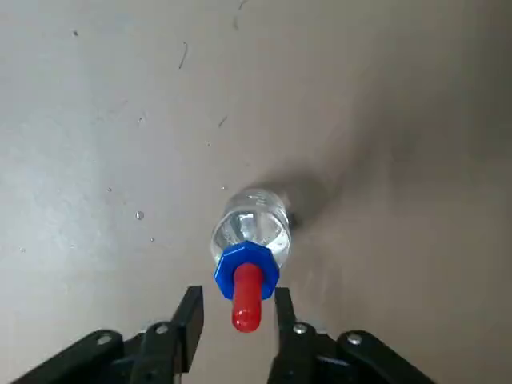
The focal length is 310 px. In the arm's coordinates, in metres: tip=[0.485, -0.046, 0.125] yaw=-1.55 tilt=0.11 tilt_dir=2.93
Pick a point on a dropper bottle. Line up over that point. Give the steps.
Dropper bottle: at (249, 244)
Where the gripper would land: (240, 301)
Error right in the picture ≈ 0.003 m
Error up in the picture ≈ 0.022 m
Picture right, in the arm's axes = (cos(yaw), sin(yaw)) = (cos(-1.55), sin(-1.55)) = (0.021, -1.000)
Picture up, in the arm's axes = (-sin(yaw), cos(yaw)) = (1.000, 0.021)
Move = error right * picture right + error up * picture up = 0.003 * (0.021, -1.000) + 0.022 * (1.000, 0.021) = (0.022, -0.003) m
New position = tip + move = (0.485, -0.046) + (0.022, -0.003) = (0.507, -0.049) m
Length of the move = sqrt(0.022^2 + (-0.003)^2) = 0.022 m
Lined up before the move (within 0.02 m)? 0.022 >= 0.02, so no
